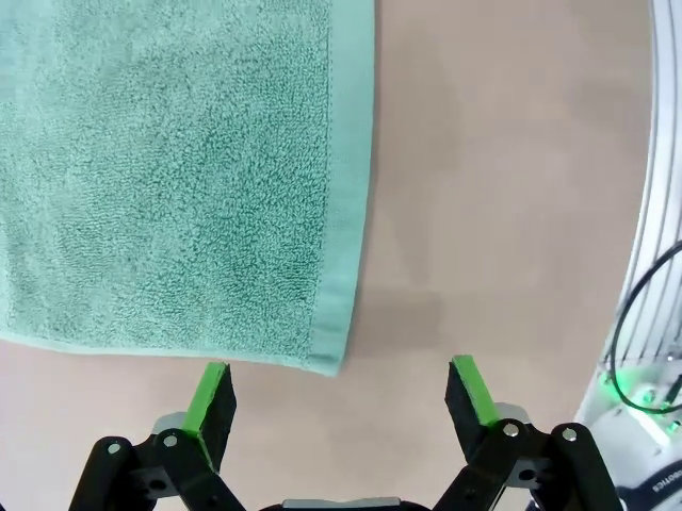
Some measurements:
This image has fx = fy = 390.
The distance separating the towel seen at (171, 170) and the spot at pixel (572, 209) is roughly 17.9 cm.
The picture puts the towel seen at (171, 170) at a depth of 15.2 cm.
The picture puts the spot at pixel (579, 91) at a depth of 13.5 cm.
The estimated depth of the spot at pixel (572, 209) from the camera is 15.3 cm.
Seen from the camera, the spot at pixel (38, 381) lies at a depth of 19.9 cm.
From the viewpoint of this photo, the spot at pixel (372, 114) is 14.4 cm away.
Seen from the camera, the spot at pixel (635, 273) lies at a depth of 30.9 cm.
